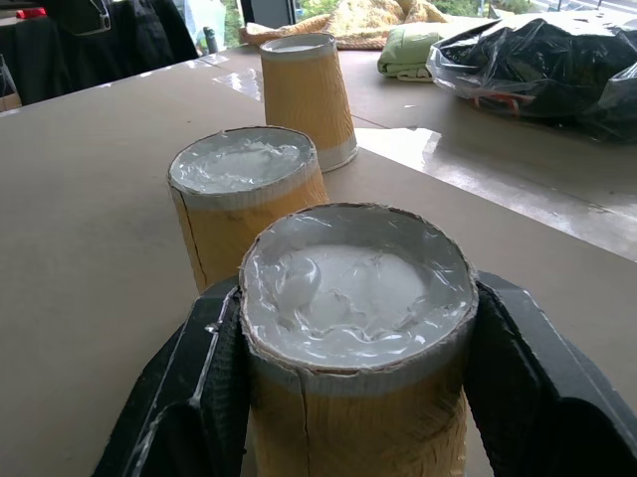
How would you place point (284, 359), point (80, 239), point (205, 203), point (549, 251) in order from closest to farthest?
1. point (284, 359)
2. point (205, 203)
3. point (549, 251)
4. point (80, 239)

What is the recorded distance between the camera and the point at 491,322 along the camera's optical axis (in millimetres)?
75

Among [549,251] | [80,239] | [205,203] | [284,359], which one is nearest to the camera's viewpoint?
[284,359]

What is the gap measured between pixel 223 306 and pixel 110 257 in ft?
0.680

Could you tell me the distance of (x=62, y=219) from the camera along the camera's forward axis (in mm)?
301

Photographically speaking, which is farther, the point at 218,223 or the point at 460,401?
the point at 218,223

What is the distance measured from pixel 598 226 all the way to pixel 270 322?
21.8 cm

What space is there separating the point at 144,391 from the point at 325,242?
54 millimetres

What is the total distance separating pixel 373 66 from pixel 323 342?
498 millimetres

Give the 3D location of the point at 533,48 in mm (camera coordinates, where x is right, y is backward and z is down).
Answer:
(165, -294, -144)

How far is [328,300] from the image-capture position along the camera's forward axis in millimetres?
85

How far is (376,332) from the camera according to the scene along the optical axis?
7.7 cm

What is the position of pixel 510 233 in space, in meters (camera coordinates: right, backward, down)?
(0.111, -0.222, -0.003)

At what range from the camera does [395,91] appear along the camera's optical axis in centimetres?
42.4

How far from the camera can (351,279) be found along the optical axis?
9.0cm

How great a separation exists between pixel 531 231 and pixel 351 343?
0.613 feet

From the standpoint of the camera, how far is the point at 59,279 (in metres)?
0.242

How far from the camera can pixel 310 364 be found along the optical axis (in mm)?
70

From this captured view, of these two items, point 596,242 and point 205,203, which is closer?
point 205,203

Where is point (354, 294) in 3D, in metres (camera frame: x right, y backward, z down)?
(0.009, -0.086, 0.012)

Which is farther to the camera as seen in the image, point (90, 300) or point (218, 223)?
point (90, 300)

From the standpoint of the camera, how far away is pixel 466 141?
317 mm

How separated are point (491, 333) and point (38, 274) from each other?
0.272 m
